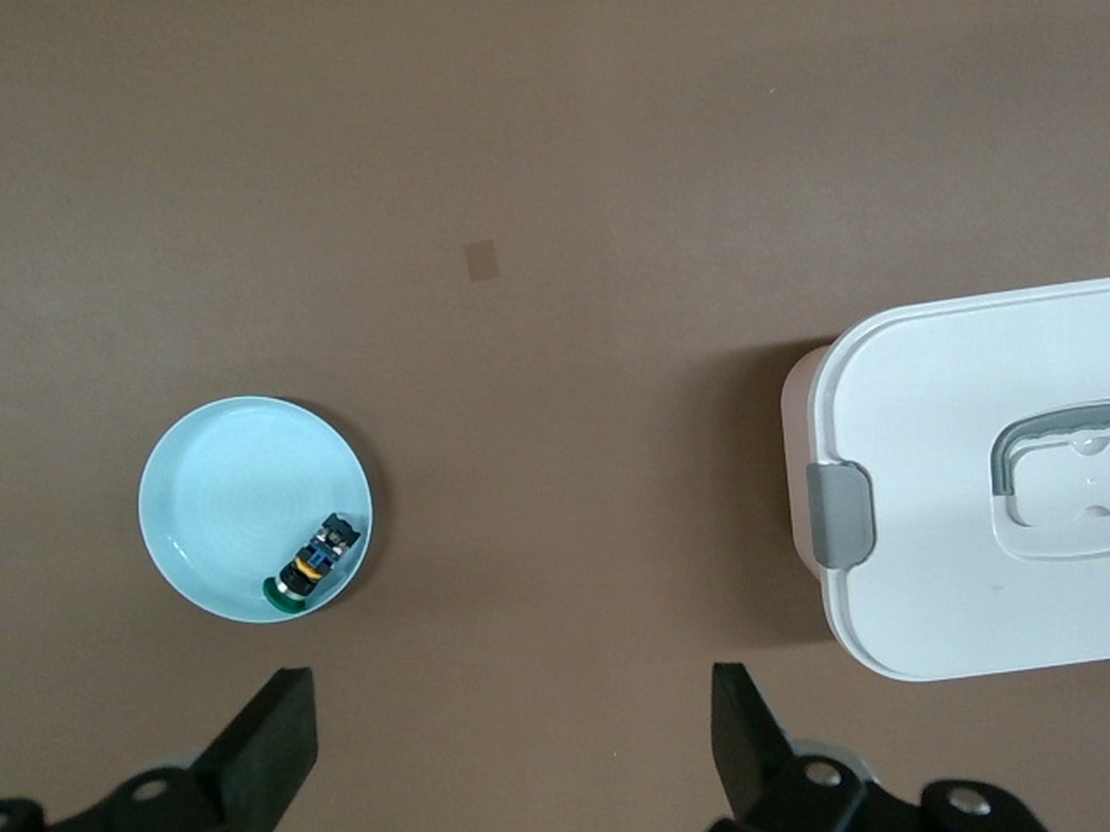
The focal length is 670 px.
To slip past the blue plate at (245, 477) without contact, should the gripper travel along the left or right part of the frame? Return JSON. Answer: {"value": "right"}
Which direction of camera yaw, right or left, would take the grey latch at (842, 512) farther from the middle of the image? Return JSON. Answer: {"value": "left"}
If you ran np.fliplr on the photo, which side would the blue plate at (245, 477) appear on, left or right? Return JSON. Answer: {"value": "right"}
When grasped by the same hand, would the blue plate at (245, 477) stick out less far from the fingers than the grey latch? Return JSON. Answer: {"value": "no"}
